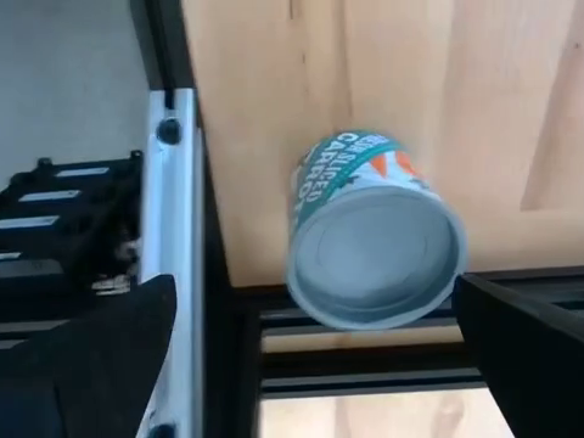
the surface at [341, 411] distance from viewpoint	27.2 centimetres.
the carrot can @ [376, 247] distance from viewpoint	14.5 centimetres.
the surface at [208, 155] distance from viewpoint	17.9 centimetres.
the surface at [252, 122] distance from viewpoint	17.1 centimetres.
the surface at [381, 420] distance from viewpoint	27.9 centimetres.
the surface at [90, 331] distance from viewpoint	7.1 centimetres.
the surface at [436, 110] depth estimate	17.0 centimetres.
